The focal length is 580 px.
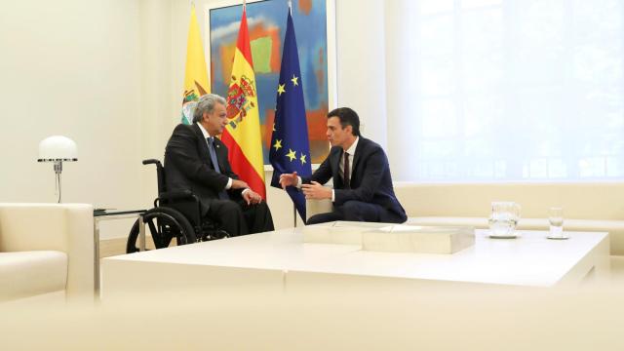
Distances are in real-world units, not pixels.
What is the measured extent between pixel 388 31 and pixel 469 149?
1313mm

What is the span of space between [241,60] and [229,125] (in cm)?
55

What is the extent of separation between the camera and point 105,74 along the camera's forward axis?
18.6 ft

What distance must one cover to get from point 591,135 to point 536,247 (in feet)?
9.93

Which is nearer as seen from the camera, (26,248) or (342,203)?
(26,248)

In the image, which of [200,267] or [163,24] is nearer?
[200,267]

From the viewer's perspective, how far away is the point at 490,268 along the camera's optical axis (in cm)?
142

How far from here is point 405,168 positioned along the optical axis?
5.22 meters

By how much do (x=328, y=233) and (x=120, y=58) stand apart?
4.46m

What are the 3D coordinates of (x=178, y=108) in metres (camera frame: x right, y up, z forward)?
(-1.39, 0.70, 6.08)

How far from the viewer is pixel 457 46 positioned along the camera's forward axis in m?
4.98

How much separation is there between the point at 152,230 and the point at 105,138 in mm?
2713

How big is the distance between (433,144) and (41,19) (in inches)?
141

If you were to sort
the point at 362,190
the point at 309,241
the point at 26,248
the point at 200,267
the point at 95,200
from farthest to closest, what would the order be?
the point at 95,200, the point at 362,190, the point at 26,248, the point at 309,241, the point at 200,267

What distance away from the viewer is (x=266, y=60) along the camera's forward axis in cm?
573

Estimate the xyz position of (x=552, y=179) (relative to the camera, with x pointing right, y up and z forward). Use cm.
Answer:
(193, -4, 467)

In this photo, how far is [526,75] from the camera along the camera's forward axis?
4.76 meters

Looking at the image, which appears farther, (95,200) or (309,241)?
(95,200)

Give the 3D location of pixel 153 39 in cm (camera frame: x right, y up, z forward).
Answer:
(-166, 142, 608)

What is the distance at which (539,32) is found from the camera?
4.71m

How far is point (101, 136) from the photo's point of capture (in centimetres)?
561

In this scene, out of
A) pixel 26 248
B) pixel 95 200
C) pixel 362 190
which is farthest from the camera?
pixel 95 200

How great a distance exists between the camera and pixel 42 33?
5047mm
